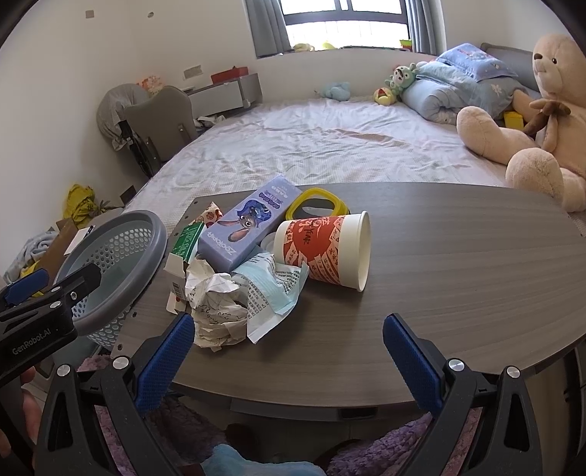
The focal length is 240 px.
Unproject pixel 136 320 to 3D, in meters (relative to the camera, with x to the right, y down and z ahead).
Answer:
(-0.187, 0.097, 0.223)

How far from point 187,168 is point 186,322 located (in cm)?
84.1

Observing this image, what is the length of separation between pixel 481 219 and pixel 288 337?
1.007 feet

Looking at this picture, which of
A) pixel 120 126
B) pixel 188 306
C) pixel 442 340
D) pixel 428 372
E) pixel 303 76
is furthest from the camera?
pixel 303 76

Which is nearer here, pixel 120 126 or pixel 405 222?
pixel 405 222

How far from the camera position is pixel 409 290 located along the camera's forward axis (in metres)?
0.206

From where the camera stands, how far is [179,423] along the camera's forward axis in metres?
0.323

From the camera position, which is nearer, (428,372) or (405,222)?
(428,372)

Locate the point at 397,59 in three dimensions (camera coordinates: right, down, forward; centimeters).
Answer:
(77.5, -132.9, 123.2)

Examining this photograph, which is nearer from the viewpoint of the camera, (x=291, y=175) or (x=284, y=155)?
(x=291, y=175)

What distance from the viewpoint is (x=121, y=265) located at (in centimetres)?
41.7

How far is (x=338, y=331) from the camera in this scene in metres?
0.190

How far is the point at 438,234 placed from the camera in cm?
25.2

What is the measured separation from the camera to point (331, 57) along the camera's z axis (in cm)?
133.0

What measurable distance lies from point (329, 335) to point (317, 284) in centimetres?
5.7

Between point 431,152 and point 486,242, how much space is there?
555 millimetres

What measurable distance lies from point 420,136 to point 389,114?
345 millimetres

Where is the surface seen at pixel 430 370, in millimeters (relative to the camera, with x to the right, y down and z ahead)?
(50, 47, 64)

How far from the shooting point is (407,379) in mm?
78

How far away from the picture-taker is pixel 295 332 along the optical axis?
7.70 inches

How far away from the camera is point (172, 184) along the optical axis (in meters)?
0.731

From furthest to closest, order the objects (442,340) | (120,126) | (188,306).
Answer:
(120,126) → (188,306) → (442,340)

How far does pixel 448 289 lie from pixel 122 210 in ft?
3.646
